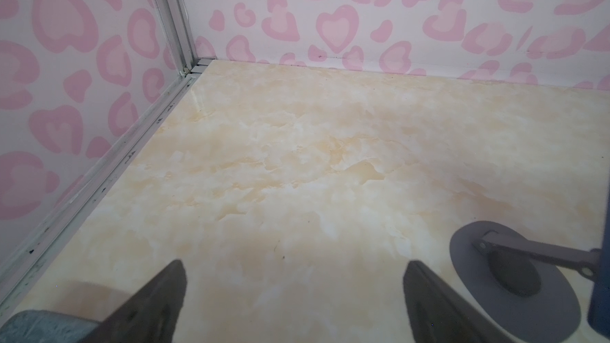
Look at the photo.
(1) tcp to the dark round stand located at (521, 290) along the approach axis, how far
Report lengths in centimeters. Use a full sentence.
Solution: Only counting the approach direction, the dark round stand located at (521, 290) is forward of the fingertip plane by 4.5 centimeters.
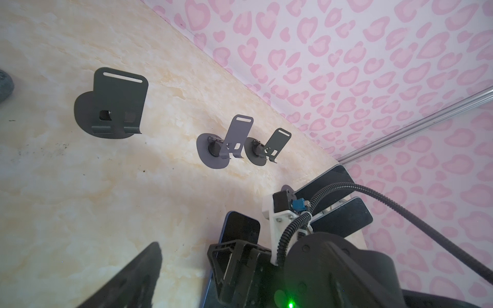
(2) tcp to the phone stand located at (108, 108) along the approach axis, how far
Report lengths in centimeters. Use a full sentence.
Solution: Only counting the approach direction, the phone stand located at (108, 108) is forward of the fingertip plane by 16.9 centimeters.
